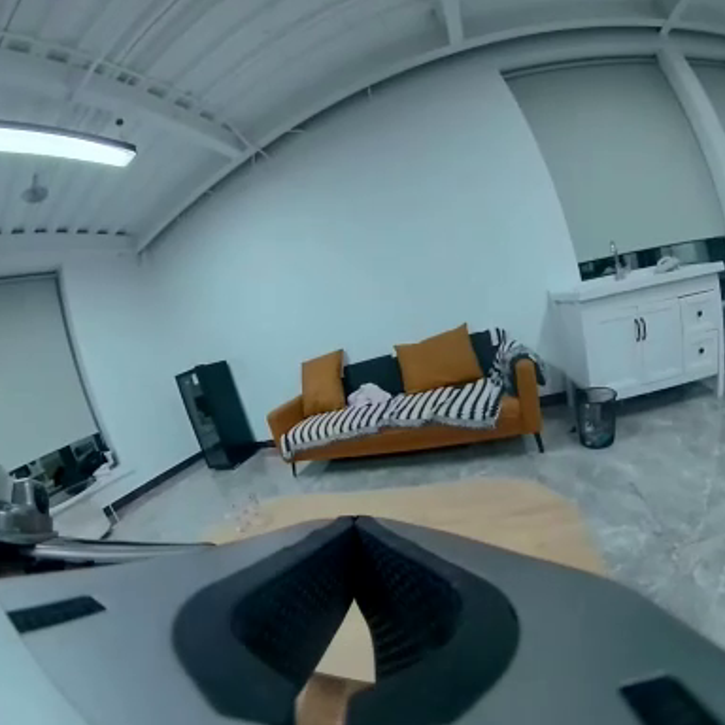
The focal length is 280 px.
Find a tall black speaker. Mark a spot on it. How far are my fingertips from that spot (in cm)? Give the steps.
Where the fingertips would meet: at (341, 512), depth: about 10.7 cm
Tall black speaker: at (208, 389), depth: about 252.7 cm
Ahead = object depth - fingertip depth = 252.7 - 10.7 = 242.0 cm
Right of the fingertips: about -141.6 cm
Down from the fingertips: about 5.0 cm
Straight-line distance = sqrt(ahead^2 + right^2 + down^2) = sqrt(242.0^2 + (-141.6)^2 + 5.0^2) = 280.4 cm
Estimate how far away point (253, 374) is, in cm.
270.4
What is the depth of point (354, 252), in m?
2.063
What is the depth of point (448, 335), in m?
1.842
